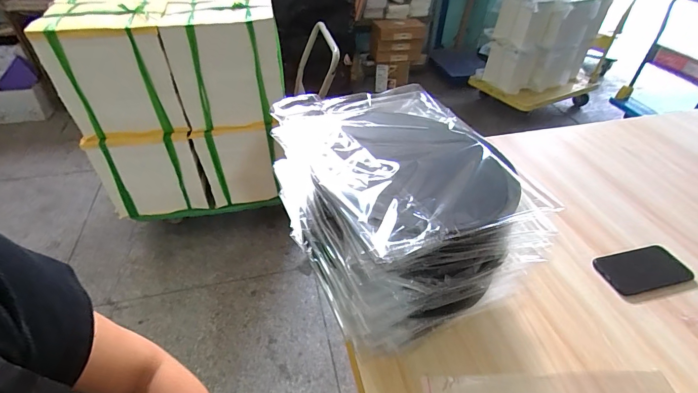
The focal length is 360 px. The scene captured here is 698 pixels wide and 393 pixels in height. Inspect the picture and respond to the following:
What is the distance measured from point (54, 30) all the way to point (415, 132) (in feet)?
4.014

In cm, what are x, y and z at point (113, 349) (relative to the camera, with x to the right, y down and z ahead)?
(-21.9, 14.3, 33.7)

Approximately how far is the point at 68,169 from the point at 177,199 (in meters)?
1.041

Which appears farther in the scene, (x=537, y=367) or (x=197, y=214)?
(x=197, y=214)

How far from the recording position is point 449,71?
2.737 meters

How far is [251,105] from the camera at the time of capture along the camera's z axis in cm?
137.4

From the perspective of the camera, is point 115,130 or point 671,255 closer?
point 671,255

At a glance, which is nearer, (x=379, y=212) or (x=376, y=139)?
(x=379, y=212)

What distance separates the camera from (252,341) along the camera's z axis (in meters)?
1.365

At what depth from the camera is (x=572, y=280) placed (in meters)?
0.598

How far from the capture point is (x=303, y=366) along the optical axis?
1292 mm

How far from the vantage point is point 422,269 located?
40.4 cm

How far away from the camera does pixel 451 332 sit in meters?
0.526

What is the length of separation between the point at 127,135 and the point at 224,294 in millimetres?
720

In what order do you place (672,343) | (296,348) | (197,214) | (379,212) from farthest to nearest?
1. (197,214)
2. (296,348)
3. (672,343)
4. (379,212)

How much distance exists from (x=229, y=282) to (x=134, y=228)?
24.19 inches

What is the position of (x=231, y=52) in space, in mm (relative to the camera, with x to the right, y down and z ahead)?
(-402, -496, 1245)

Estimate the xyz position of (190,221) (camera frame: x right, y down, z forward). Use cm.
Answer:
(-74.8, 11.8, 171.5)

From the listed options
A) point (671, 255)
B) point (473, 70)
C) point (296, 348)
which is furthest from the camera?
point (473, 70)

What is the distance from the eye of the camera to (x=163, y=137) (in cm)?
138.2

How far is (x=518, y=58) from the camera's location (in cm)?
221.5

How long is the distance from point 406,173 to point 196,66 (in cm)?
110.7

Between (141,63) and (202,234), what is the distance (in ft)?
2.596
